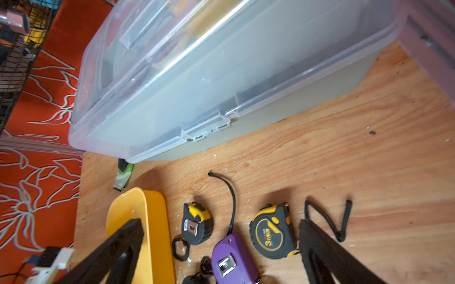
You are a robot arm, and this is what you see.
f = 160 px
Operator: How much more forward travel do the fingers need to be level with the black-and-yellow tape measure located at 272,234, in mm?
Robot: 83 millimetres.
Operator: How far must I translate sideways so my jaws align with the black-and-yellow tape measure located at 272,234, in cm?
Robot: Just about 6.9 centimetres right.
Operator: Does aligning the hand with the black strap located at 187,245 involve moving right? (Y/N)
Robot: N
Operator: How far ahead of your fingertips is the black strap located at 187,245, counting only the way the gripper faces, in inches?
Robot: About 5.6 inches.
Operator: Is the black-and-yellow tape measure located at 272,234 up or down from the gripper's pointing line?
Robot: You'd move down.
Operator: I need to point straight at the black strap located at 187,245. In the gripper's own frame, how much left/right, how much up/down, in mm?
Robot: The gripper should go 76 millimetres left and 250 millimetres down.
